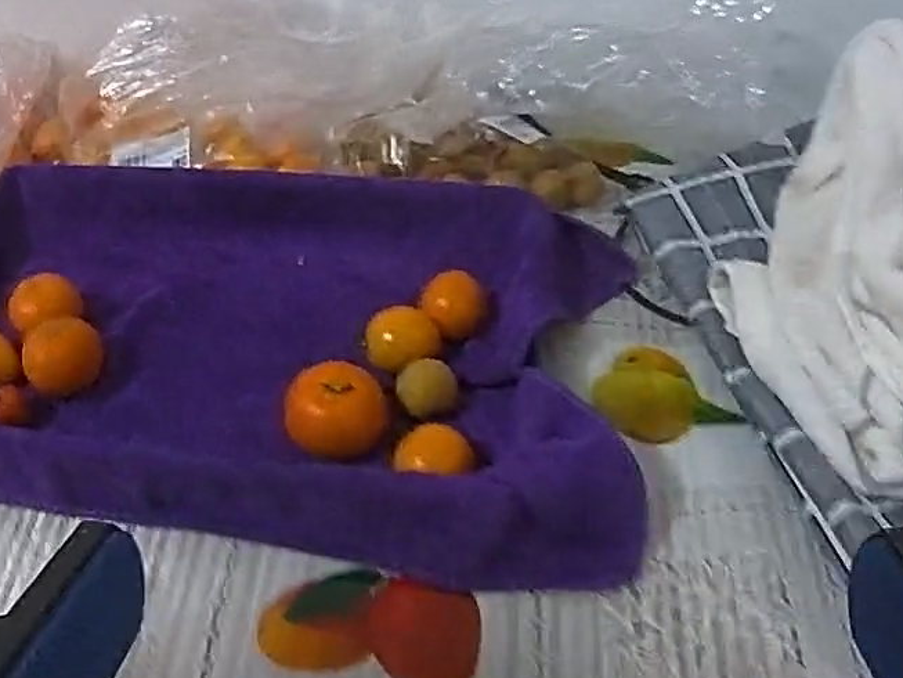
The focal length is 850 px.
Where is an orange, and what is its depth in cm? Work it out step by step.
Pixel: (338, 406)
Endpoints: (284, 410), (387, 410)
Span in the image = 387 − 284 = 103 px
Real span ≈ 4.4 cm
Depth = focal length × real span ÷ span in the image = 850 × 4.4 ÷ 103 = 36.3 cm
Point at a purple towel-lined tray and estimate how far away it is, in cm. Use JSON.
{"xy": [215, 280], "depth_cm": 44.3}
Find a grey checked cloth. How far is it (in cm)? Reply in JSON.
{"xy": [699, 217], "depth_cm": 44.8}
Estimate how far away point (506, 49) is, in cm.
45.9
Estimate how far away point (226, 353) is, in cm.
40.1
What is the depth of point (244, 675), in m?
0.279
